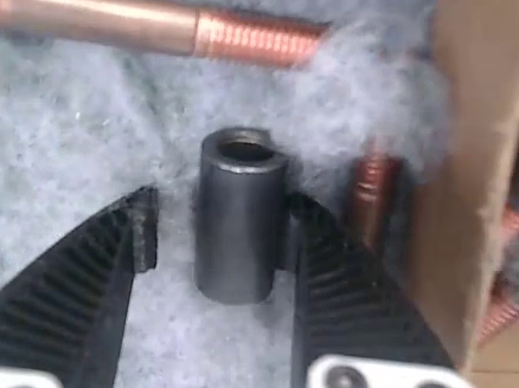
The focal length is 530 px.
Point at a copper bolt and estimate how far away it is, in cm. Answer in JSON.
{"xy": [115, 13], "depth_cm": 9.7}
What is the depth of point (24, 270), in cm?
9.6
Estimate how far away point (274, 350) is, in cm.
13.7
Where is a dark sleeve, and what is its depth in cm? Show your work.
Location: (238, 214)
Opposite edges: (243, 127), (243, 303)
Size in the image = 303 - 127 = 176 px
Physical size: about 3.8 cm
Distance = focal length * physical size / size in the image = 530 * 3.8 / 176 = 11.4 cm
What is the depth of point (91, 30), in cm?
9.8
